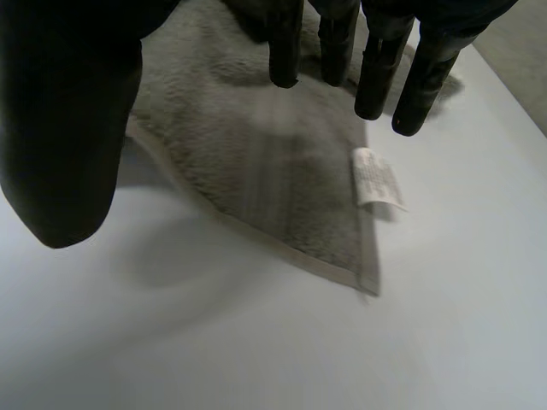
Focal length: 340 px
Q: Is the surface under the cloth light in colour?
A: Yes, it is white.
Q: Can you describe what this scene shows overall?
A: A grey-brown towel with a pale tag on its edge lies on a smooth white surface. Dark robotic fingers reach in from the top of the view, with a larger dark digit at the left.
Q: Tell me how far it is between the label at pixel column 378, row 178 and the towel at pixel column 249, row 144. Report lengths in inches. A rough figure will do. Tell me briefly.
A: Just about 5 inches.
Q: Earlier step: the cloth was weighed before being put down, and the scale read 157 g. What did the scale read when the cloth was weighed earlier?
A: 157 g
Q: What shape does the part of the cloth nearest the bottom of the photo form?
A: It forms a pointed corner, roughly like a triangle.
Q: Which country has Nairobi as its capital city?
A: Kenya
